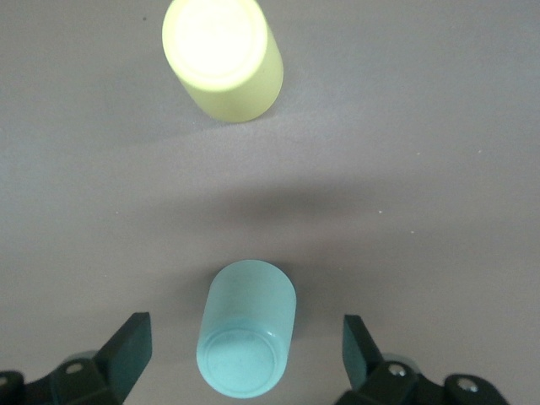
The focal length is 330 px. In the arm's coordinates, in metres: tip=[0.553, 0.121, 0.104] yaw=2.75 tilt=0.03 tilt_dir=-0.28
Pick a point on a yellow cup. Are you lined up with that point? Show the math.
Yellow cup: at (223, 58)
Going straight down, the gripper lands at: (261, 264)
Offset right in the picture ≈ -0.014 m
Offset up in the picture ≈ 0.135 m
Picture right, in the arm's axes = (cos(yaw), sin(yaw)) = (cos(2.75), sin(2.75)) = (-0.924, 0.382)
Picture up, in the arm's axes = (-sin(yaw), cos(yaw)) = (-0.382, -0.924)
Move = offset right × picture right + offset up × picture up = -0.014 × (-0.924, 0.382) + 0.135 × (-0.382, -0.924) = (-0.039, -0.130) m
Target = tip + move = (0.553, 0.121) + (-0.039, -0.130) = (0.514, -0.009) m
Distance to move = √((-0.039)² + (-0.130)²) = 0.136 m
Lined up (within 0.02 m)? 0.136 ≥ 0.02, so no
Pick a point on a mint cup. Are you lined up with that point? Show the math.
Mint cup: at (246, 339)
Going straight down, the gripper lands at: (261, 264)
Offset right in the picture ≈ -0.005 m
Offset up in the picture ≈ -0.022 m
Picture right, in the arm's axes = (cos(yaw), sin(yaw)) = (cos(2.75), sin(2.75)) = (-0.924, 0.382)
Picture up, in the arm's axes = (-sin(yaw), cos(yaw)) = (-0.382, -0.924)
Move = offset right × picture right + offset up × picture up = -0.005 × (-0.924, 0.382) + (-0.022) × (-0.382, -0.924) = (0.013, 0.018) m
Target = tip + move = (0.553, 0.121) + (0.013, 0.018) = (0.566, 0.139) m
Distance to move = √(0.013² + 0.018²) = 0.022 m
Lined up (within 0.02 m)? 0.022 ≥ 0.02, so no
